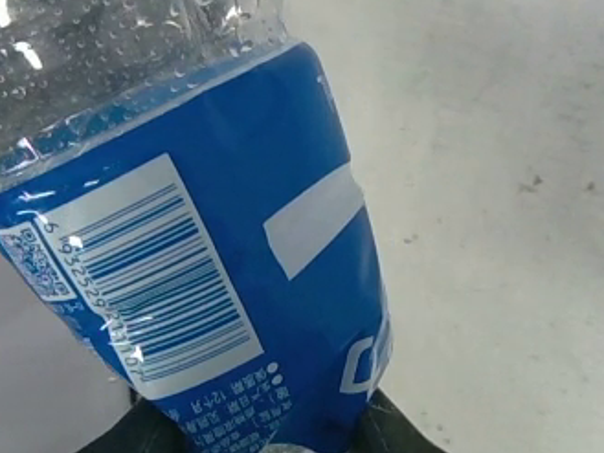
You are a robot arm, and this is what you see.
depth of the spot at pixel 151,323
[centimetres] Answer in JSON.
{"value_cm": 10.7}

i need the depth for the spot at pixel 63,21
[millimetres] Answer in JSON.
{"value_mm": 103}

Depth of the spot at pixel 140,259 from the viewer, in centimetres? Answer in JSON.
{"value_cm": 10.3}

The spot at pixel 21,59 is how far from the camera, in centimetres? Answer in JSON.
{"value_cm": 10.3}

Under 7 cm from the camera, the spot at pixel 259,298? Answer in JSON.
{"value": false}

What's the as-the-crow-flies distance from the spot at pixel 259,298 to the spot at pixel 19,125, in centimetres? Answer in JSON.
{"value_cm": 4.3}

